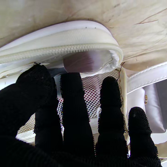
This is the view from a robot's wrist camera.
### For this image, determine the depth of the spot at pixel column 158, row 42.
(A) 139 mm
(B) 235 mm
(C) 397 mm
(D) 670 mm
A

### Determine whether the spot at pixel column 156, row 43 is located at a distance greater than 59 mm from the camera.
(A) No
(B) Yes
B

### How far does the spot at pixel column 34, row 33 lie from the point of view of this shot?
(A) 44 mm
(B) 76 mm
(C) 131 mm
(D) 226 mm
B

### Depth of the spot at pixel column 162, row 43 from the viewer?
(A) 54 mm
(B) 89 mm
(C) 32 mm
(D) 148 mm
D

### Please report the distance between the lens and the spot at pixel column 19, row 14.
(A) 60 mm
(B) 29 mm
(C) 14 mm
A

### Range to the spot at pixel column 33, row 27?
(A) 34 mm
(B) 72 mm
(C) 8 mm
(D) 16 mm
B

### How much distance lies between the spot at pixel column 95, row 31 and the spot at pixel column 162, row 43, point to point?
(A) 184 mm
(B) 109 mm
B

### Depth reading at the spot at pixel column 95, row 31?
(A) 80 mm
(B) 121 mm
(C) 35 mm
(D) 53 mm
A

